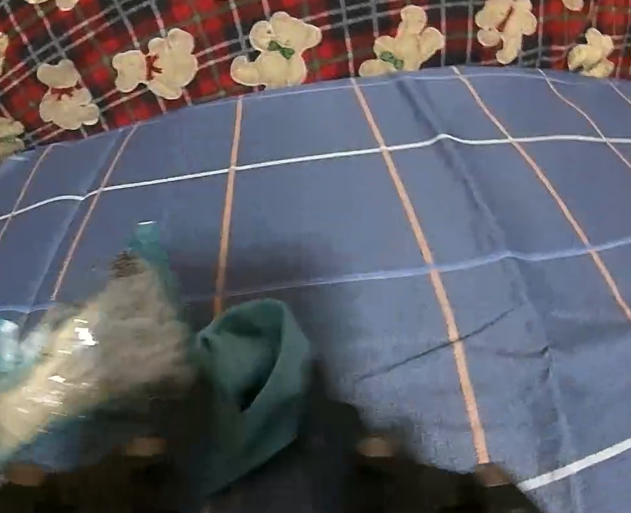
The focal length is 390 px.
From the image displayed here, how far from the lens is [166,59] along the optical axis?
0.264 meters

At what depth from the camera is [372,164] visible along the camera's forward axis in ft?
0.685

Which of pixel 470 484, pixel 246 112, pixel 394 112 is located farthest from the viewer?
pixel 246 112

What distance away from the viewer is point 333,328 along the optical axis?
0.471 ft

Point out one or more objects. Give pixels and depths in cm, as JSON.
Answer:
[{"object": "table", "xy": [537, 227], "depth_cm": 16.6}, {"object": "teal cloth", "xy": [260, 380], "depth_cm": 10.4}]

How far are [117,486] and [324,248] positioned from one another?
12.9 cm

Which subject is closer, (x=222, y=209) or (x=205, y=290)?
(x=205, y=290)

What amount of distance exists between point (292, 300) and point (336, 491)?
9.1 cm

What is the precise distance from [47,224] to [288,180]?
0.160 meters

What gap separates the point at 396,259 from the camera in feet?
0.533

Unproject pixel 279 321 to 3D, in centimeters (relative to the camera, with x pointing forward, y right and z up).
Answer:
(11.2, -1.0, -1.9)

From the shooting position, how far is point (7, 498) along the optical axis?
46 millimetres

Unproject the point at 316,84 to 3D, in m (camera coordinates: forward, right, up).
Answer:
(0.289, 0.004, 0.136)

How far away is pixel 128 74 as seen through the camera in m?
0.265

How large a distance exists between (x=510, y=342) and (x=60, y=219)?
0.256 meters

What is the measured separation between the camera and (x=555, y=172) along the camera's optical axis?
19.3 centimetres

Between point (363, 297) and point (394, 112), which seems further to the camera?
point (394, 112)

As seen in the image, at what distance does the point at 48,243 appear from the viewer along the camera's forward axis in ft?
0.651
